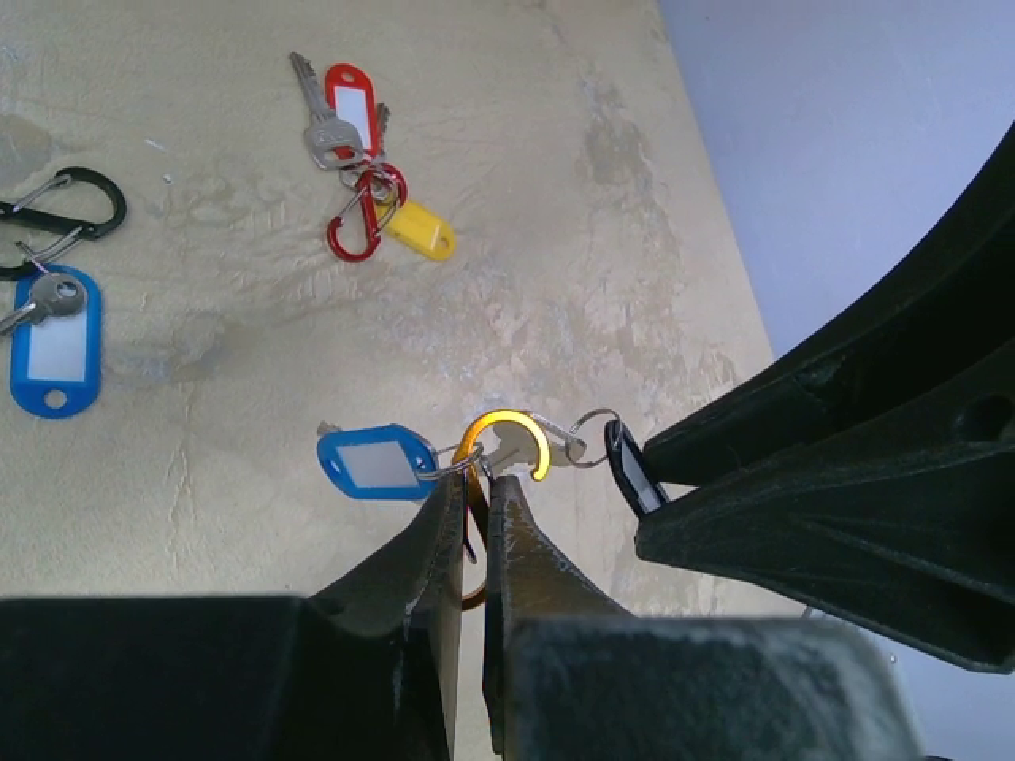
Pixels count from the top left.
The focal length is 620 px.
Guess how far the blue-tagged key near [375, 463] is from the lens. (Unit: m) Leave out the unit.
0.168
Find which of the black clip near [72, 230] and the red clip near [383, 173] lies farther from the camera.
red clip
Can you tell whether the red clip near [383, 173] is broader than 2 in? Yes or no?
No
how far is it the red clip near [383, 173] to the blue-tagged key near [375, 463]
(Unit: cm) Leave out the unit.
16.2
